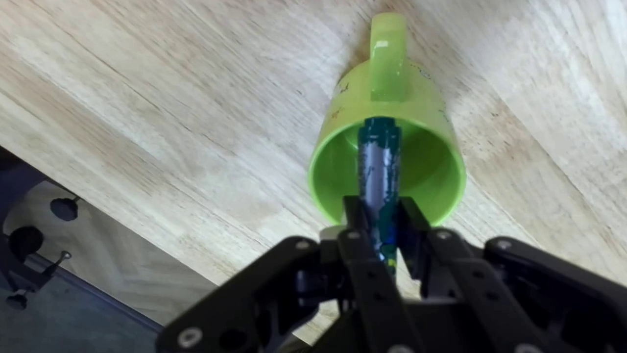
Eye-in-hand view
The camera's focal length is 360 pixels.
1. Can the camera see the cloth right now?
no
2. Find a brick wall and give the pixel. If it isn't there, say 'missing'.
missing
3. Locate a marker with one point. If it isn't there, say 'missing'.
(375, 168)
